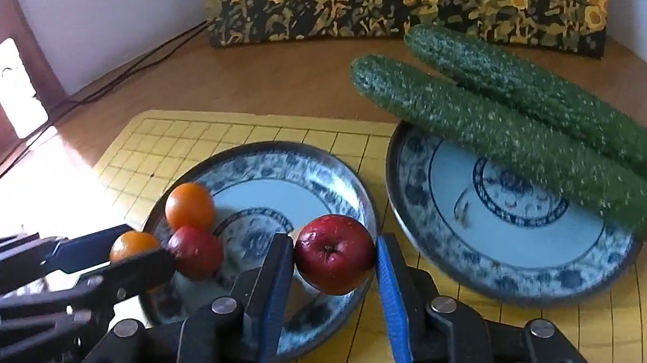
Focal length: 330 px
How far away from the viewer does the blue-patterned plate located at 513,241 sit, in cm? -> 15.8 cm
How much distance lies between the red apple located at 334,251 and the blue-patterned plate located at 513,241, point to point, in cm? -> 10.8 cm
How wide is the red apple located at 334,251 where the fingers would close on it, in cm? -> 2.9 cm
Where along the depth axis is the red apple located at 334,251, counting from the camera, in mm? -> 113 mm
